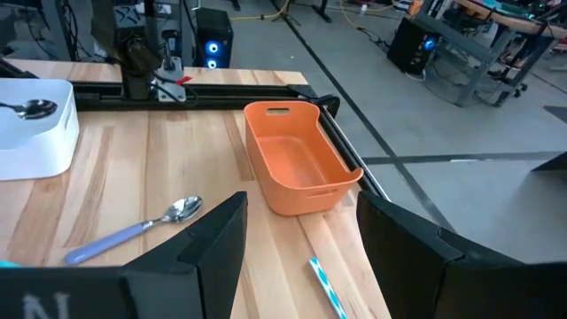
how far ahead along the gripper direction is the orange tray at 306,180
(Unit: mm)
The forward offset of the orange tray at 306,180 from the gripper's fingertips along the approach axis is 355 millimetres.
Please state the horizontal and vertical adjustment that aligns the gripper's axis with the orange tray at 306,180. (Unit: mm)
The alignment correction needed for the orange tray at 306,180 in the gripper's own frame is 31 millimetres to the right and 157 millimetres down.
